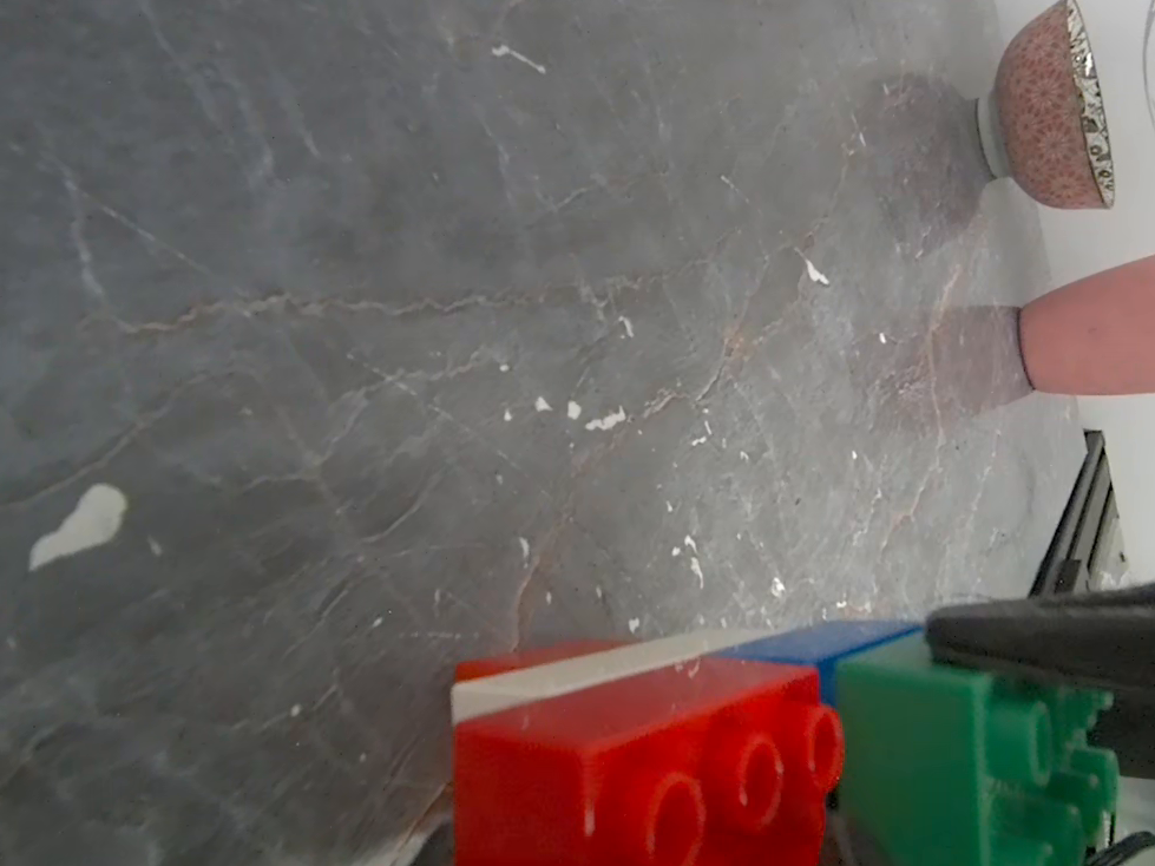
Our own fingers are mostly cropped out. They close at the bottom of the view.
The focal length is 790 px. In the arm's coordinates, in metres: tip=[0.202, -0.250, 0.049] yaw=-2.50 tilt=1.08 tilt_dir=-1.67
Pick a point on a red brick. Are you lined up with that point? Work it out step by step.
Red brick: pixel (622, 785)
Where the gripper would land if lowered straight down: (639, 848)
Gap right in the image ≈ -0.020 m
Gap up in the image ≈ 0.011 m
Image right, in the arm's axes = (cos(yaw), sin(yaw)) = (cos(-2.50), sin(-2.50)) = (-0.801, -0.598)
Image up, in the arm's axes = (-sin(yaw), cos(yaw)) = (0.598, -0.801)
Move = gap right · image right + gap up · image up = -0.020 · (-0.801, -0.598) + 0.011 · (0.598, -0.801) = (0.023, 0.003) m
New position = tip + move = (0.202, -0.250) + (0.023, 0.003) = (0.225, -0.247) m
Length of the move = √(0.023² + 0.003²) = 0.023 m
Lined up (within 0.02 m)? 0.023 ≥ 0.02, so no
